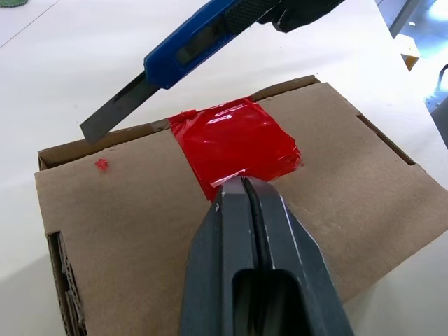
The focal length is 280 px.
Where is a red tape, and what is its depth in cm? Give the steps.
Position in the image: (231, 139)
Opposite edges: (187, 159), (280, 127)
Size in the image = sqrt((280 - 187)**2 + (159 - 127)**2) = 98 px
Real size ~ 4.5 cm
Distance = focal length * real size / size in the image = 280 * 4.5 / 98 = 12.9 cm
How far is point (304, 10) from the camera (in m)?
0.105
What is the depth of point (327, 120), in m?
0.134
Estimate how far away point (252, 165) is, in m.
0.115
